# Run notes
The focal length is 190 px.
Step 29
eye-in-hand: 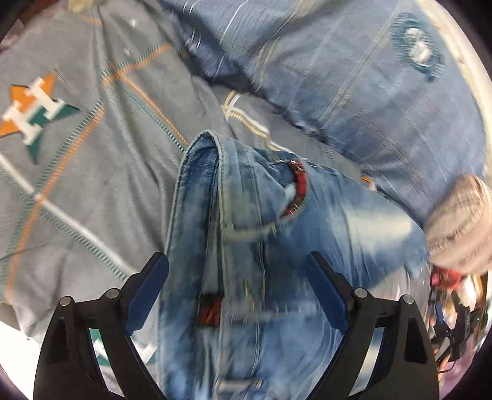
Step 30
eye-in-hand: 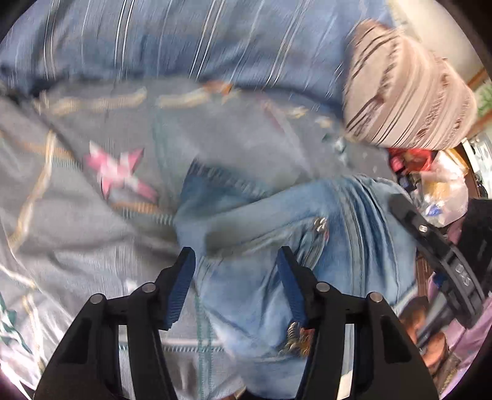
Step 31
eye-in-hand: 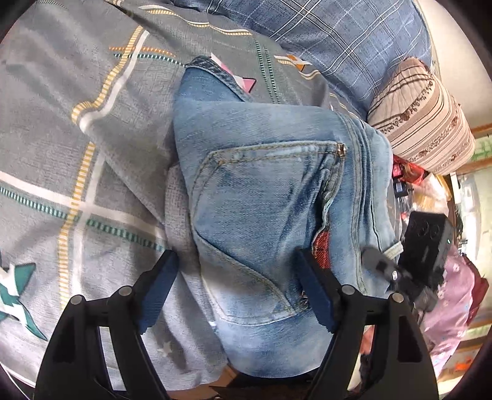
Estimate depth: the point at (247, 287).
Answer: 0.106 m.
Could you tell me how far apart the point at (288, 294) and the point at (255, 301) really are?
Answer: 0.021 m.
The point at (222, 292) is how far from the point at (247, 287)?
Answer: 0.017 m.
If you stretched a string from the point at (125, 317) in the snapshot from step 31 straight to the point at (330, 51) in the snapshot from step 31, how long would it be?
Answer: 0.553 m.
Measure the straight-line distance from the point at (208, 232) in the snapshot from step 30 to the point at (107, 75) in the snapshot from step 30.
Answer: 0.381 m.
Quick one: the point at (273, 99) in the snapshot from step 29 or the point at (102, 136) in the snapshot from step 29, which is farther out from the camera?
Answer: The point at (273, 99) in the snapshot from step 29.
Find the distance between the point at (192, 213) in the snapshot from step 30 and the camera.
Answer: 0.159 m.
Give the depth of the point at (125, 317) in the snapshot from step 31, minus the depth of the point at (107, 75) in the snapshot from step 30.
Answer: -0.193 m.
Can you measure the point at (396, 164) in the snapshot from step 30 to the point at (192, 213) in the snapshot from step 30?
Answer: 0.635 m.
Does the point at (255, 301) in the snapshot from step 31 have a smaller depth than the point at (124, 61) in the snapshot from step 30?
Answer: Yes.
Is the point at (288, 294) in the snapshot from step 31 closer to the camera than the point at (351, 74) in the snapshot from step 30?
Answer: Yes.
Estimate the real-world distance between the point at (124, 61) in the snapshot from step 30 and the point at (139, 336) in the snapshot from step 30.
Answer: 0.419 m.
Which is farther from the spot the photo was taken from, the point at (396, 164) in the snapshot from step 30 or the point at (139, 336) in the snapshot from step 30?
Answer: The point at (396, 164) in the snapshot from step 30.
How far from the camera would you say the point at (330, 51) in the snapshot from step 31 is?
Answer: 0.311 m.
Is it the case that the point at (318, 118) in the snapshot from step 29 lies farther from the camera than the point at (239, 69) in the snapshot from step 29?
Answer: Yes.
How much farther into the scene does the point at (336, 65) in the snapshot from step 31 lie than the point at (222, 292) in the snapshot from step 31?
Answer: 0.234 m.
